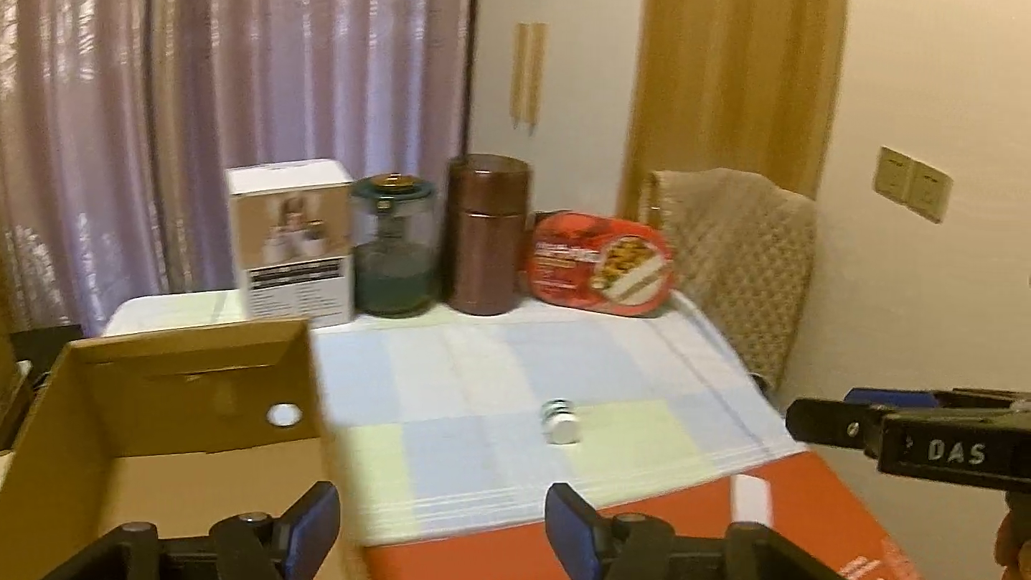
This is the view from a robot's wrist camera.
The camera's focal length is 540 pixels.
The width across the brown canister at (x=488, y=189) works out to 0.102 m.
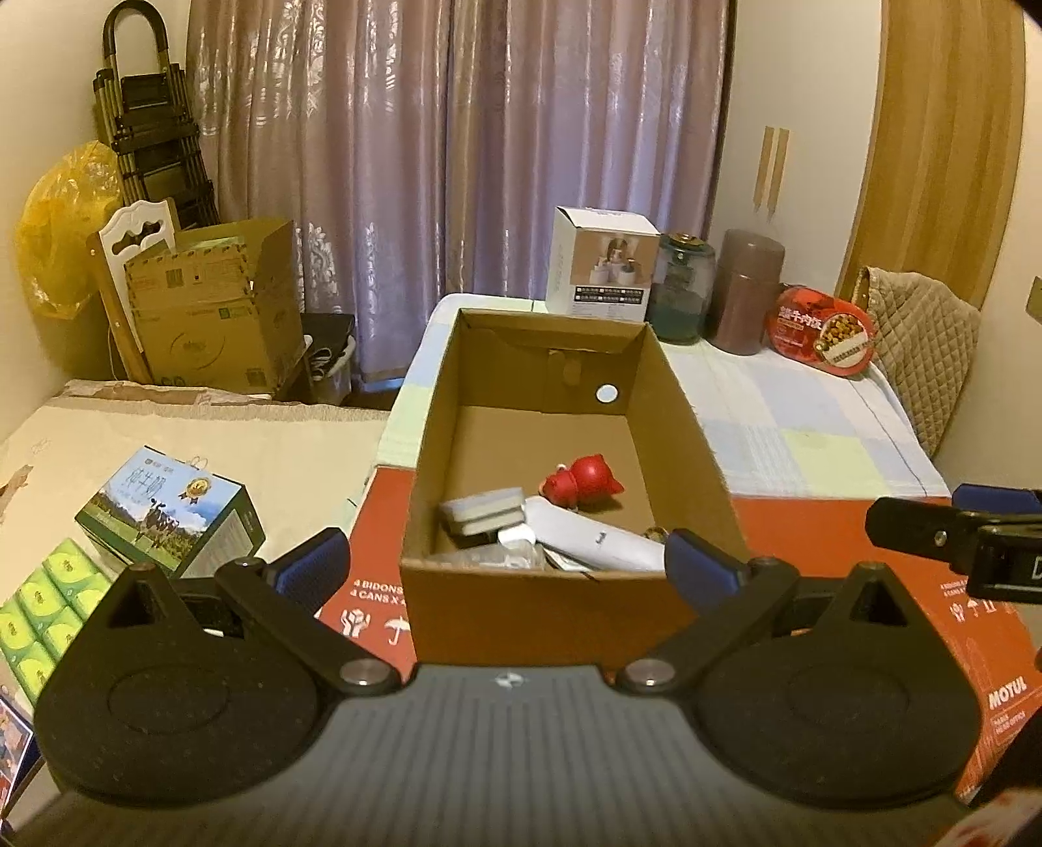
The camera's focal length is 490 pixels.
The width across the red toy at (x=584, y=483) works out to 0.040 m.
